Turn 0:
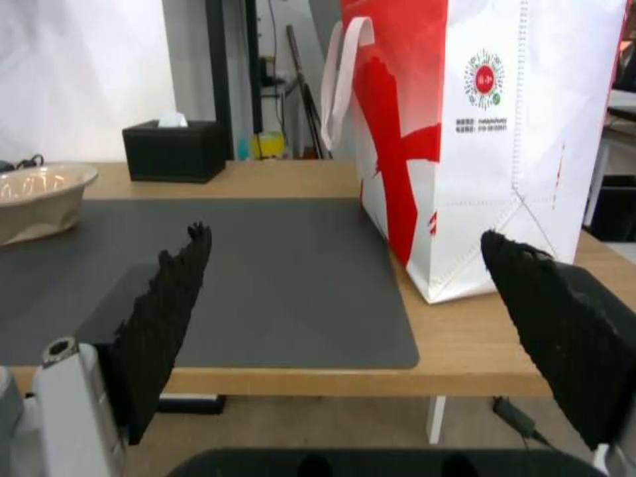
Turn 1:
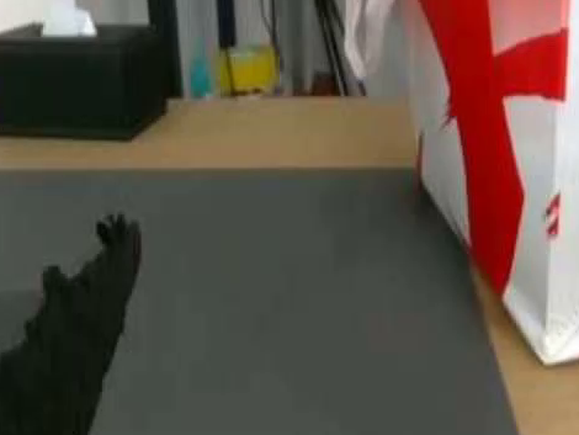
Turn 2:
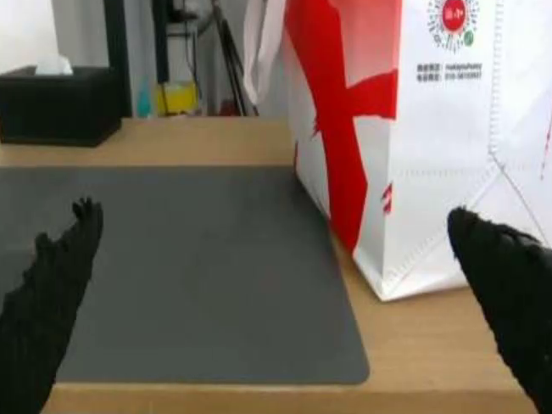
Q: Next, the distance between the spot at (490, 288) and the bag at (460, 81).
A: The straight-line distance between the spot at (490, 288) and the bag at (460, 81) is 11.4 in.
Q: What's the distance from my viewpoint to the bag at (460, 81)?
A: The distance from the camera to the bag at (460, 81) is 14.5 in.
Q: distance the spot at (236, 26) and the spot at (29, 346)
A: Going straight from the spot at (236, 26) to the spot at (29, 346) covers 119.5 in.
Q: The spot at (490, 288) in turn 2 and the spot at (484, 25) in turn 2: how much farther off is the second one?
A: The additional distance from the camera to the spot at (484, 25) in turn 2, beyond the spot at (490, 288) in turn 2, is 9.8 in.
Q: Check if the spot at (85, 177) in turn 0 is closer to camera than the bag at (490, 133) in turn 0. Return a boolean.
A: False
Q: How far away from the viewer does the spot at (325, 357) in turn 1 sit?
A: The z-distance from the camera to the spot at (325, 357) in turn 1 is 16.5 in.
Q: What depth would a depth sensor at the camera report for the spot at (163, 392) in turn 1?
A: The picture puts the spot at (163, 392) in turn 1 at a depth of 15.7 in.
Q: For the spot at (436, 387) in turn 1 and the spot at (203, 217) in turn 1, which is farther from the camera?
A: Of the spot at (436, 387) in turn 1 and the spot at (203, 217) in turn 1, the more remote from the camera is the spot at (203, 217) in turn 1.
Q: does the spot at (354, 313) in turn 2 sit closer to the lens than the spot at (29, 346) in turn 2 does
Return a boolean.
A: False
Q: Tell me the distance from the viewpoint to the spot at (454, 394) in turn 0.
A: The camera depth at the spot at (454, 394) in turn 0 is 13.5 in.
